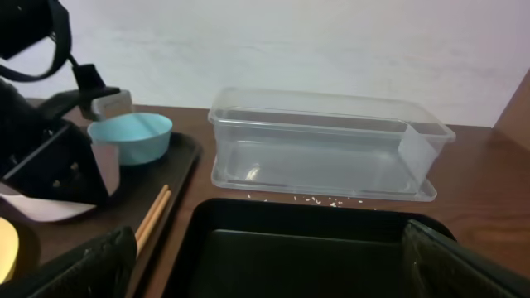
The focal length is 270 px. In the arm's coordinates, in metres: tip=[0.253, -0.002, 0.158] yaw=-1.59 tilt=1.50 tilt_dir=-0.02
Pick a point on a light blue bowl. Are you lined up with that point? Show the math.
Light blue bowl: pixel (137, 132)
Going straight down, the gripper lands: below the picture
Gap right in the picture ~ -0.210 m
Gap up in the picture ~ 0.338 m
Picture right, in the arm's axes = (cos(yaw), sin(yaw)) = (cos(-1.59), sin(-1.59)) = (-0.019, -1.000)
Picture up, in the arm's axes = (-sin(yaw), cos(yaw)) = (1.000, -0.019)
Move = gap right * picture right + gap up * picture up = -0.210 * (-0.019, -1.000) + 0.338 * (1.000, -0.019) = (0.342, 0.204) m
Goal = tip + move = (0.253, -0.002) + (0.342, 0.204) = (0.595, 0.202) m
Length of the move = sqrt(0.342**2 + 0.204**2) = 0.398 m
Lined up (within 0.02 m)? 0.398 >= 0.02, so no
